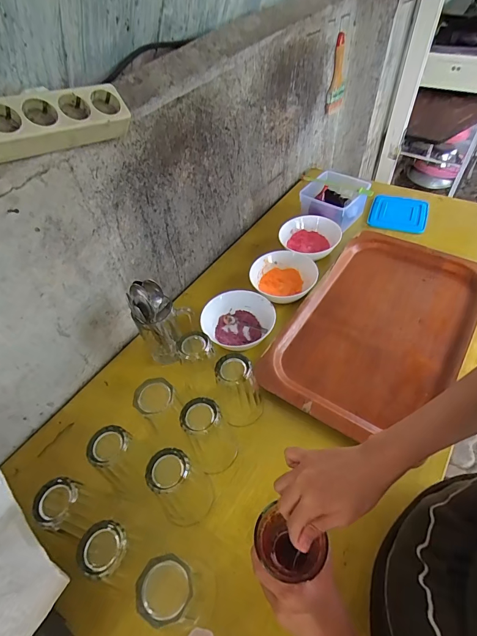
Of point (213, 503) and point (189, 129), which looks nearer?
point (213, 503)

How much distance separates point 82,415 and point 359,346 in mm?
535

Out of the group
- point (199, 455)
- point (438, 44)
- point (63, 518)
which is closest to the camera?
point (63, 518)

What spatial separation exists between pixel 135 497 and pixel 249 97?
0.799 meters

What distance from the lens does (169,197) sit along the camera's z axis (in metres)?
0.677

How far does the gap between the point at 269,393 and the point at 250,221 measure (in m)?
0.540

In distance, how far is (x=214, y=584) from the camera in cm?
46.8

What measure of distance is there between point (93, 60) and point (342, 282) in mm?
604

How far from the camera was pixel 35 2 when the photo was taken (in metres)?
0.432

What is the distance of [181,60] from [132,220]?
0.927 ft

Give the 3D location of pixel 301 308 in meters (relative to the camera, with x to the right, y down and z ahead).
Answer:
(0.131, -0.020, 0.723)

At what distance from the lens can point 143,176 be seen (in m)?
0.605

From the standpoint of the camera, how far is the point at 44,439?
614mm

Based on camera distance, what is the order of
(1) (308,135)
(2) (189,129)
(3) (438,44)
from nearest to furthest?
(2) (189,129) < (1) (308,135) < (3) (438,44)

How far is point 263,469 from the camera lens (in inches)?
21.76

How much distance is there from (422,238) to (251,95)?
52.0 centimetres

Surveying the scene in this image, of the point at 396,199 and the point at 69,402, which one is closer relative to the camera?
the point at 69,402

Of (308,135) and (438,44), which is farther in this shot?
(438,44)

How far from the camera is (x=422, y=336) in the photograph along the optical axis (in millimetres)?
670

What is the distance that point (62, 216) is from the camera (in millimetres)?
510

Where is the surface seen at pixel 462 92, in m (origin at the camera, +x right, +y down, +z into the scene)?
(0.925, -0.933, 1.441)

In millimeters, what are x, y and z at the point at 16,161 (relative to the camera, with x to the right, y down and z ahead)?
(-275, -193, 432)

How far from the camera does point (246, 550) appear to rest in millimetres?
485
